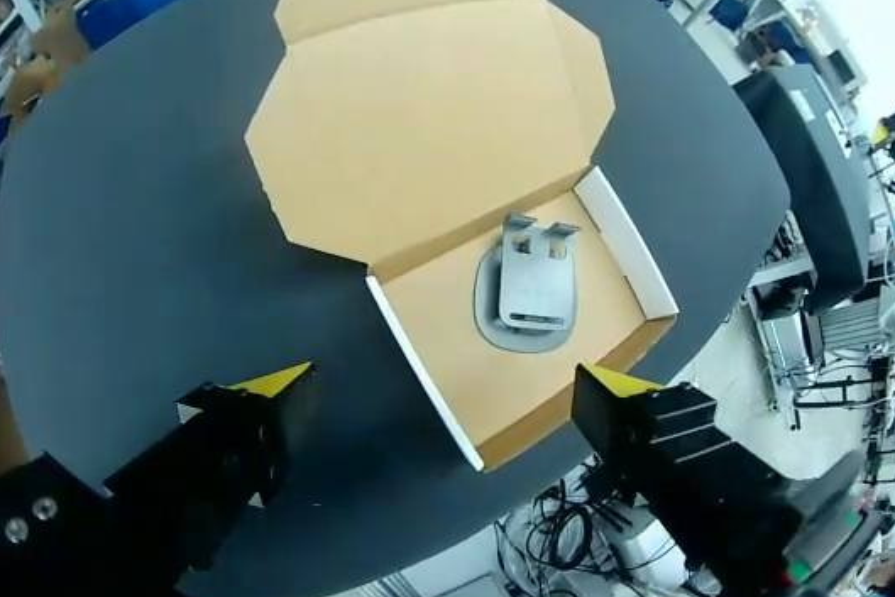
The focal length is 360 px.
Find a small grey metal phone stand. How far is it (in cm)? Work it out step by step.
Position in the image: (525, 278)
Edge pixels: (476, 277), (576, 290)
Apparent span = √((576 − 476)² + (290 − 277)²) = 101 px
Actual span ≈ 7.8 cm
Distance from the camera = focal length × actual span ÷ apparent span = 360 × 7.8 ÷ 101 = 27.8 cm
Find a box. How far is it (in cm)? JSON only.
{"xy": [439, 104], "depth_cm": 20.6}
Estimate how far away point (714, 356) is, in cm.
111.7
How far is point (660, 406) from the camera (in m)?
0.065
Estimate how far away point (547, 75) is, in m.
0.233
